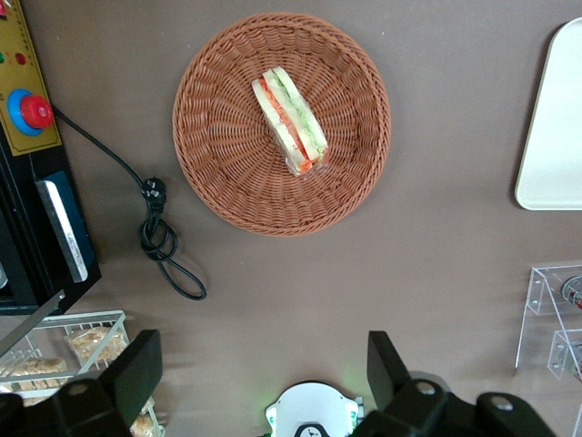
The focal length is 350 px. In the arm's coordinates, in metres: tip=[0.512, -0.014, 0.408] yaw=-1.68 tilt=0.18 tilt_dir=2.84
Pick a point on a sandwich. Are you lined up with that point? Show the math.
Sandwich: at (297, 132)
Going straight down, the gripper lands at: (292, 172)
Gap right in the picture ≈ 0.010 m
Gap up in the picture ≈ 0.065 m
Picture right, in the arm's axes = (cos(yaw), sin(yaw)) = (cos(-1.68), sin(-1.68)) = (-0.109, -0.994)
Picture up, in the arm's axes = (-sin(yaw), cos(yaw)) = (0.994, -0.109)
Move = gap right · picture right + gap up · picture up = 0.010 · (-0.109, -0.994) + 0.065 · (0.994, -0.109) = (0.064, -0.017) m
Goal = tip + move = (0.512, -0.014) + (0.064, -0.017) = (0.576, -0.031) m
Length of the move = √(0.064² + (-0.017)²) = 0.066 m
Lined up (within 0.02 m)? 0.066 ≥ 0.02, so no
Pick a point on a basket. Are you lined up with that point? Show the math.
Basket: at (229, 155)
Going straight down, the gripper lands at: (292, 172)
Gap right in the picture ≈ -0.093 m
Gap up in the picture ≈ 0.024 m
Picture right, in the arm's axes = (cos(yaw), sin(yaw)) = (cos(-1.68), sin(-1.68)) = (-0.109, -0.994)
Picture up, in the arm's axes = (-sin(yaw), cos(yaw)) = (0.994, -0.109)
Move = gap right · picture right + gap up · picture up = -0.093 · (-0.109, -0.994) + 0.024 · (0.994, -0.109) = (0.034, 0.090) m
Goal = tip + move = (0.512, -0.014) + (0.034, 0.090) = (0.546, 0.076) m
Length of the move = √(0.034² + 0.090²) = 0.096 m
Lined up (within 0.02 m)? 0.096 ≥ 0.02, so no
